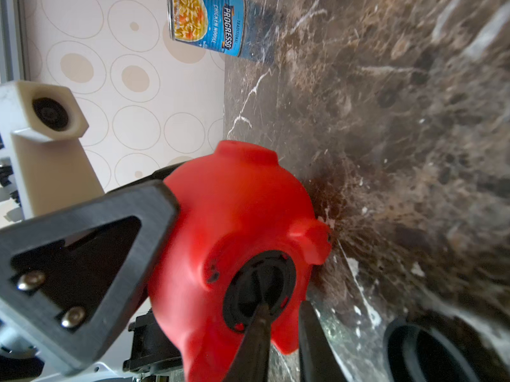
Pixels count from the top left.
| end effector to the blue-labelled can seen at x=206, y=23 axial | 13.6 inches. |
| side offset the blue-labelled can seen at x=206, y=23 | 5.0 inches left. |
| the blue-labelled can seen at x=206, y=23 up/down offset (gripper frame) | 6.2 inches up. |
